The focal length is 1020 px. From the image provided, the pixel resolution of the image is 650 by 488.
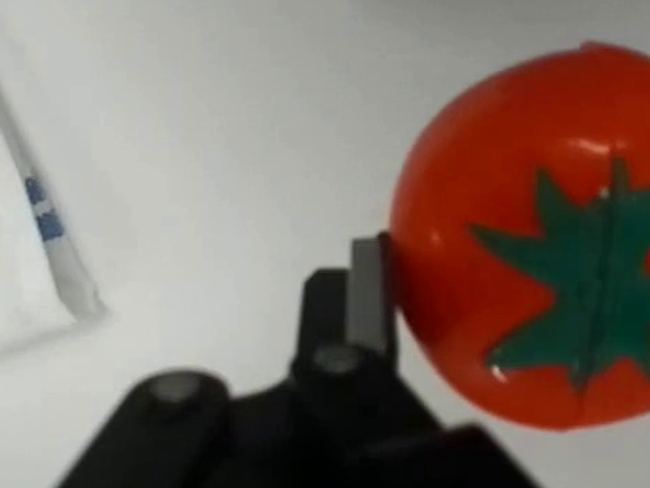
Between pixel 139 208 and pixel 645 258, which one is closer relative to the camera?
pixel 645 258

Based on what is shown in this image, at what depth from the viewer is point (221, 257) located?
36.2 centimetres

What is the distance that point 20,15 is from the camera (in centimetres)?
32.9

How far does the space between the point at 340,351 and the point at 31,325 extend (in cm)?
25.2

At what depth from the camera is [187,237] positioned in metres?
0.359

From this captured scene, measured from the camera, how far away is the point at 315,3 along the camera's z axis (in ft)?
1.045

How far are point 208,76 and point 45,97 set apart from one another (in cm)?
5.5

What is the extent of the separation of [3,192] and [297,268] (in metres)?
0.102

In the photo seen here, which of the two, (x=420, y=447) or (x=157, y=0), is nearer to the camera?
(x=420, y=447)

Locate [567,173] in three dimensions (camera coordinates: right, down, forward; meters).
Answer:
(0.033, -0.010, 0.136)

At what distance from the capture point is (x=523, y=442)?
386mm

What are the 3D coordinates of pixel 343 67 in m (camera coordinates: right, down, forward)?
(0.006, -0.057, 0.327)

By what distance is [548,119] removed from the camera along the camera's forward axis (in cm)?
13.8

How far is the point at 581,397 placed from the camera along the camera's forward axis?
151 mm

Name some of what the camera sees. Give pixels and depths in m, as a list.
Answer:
- red toy tomato [588,100]: 0.139 m

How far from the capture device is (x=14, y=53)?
0.334 meters

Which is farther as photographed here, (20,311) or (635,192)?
(20,311)

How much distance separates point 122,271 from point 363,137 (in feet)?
0.330
